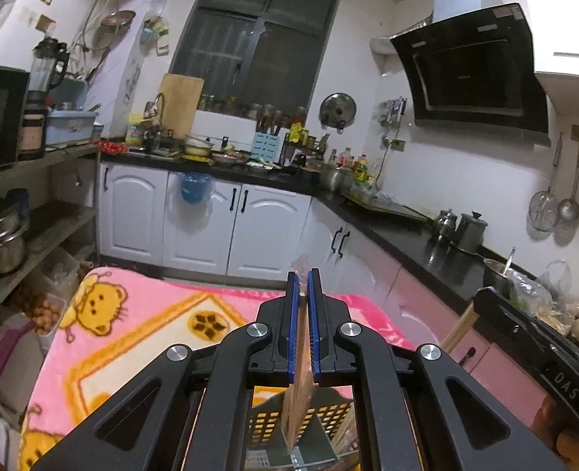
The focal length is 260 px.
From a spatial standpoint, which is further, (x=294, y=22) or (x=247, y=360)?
(x=294, y=22)

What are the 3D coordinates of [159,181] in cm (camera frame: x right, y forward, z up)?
(-69.7, 122.0, 27.8)

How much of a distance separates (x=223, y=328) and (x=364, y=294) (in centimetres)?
58.2

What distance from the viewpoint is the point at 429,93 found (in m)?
1.11

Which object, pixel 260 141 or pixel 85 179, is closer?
pixel 85 179

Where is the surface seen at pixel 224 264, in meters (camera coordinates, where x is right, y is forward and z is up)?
(-0.397, 1.520, -0.181)

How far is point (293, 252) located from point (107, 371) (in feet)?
4.37

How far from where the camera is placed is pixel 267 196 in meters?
1.41

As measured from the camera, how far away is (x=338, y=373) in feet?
0.22

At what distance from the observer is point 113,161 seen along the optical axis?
1103mm

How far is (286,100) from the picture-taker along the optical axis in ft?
5.87

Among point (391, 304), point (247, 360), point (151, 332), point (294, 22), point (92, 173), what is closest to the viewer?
point (247, 360)

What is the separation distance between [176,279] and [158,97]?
3.683 ft

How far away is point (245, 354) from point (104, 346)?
0.46 m

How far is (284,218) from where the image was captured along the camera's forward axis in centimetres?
148.0

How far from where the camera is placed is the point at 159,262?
1410 mm

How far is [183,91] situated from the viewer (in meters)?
1.49
